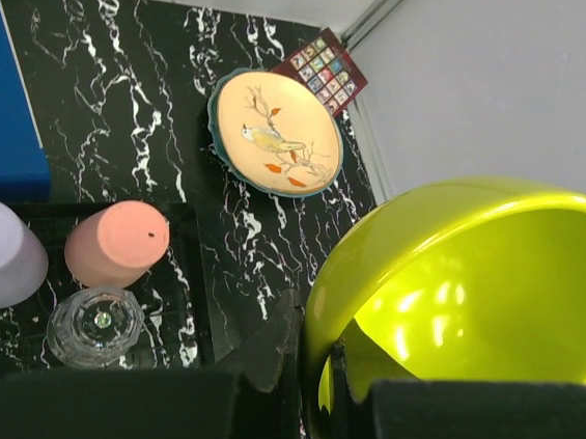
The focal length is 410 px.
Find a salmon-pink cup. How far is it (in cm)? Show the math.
Location: (113, 246)
Edges: (89, 217), (144, 272)
Size in the image = sqrt((144 - 89)^2 + (272 - 217)^2) = 78 px
Real size ≈ 6.9 cm
Distance from the camera = focal length * real size / size in the image = 410 * 6.9 / 78 = 36.3 cm
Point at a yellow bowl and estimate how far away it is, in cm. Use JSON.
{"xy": [480, 277], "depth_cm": 16.3}
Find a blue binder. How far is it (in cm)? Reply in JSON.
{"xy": [19, 165], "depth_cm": 38.3}
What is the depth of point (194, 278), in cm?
52.2
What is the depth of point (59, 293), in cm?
44.3
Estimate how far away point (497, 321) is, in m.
0.17
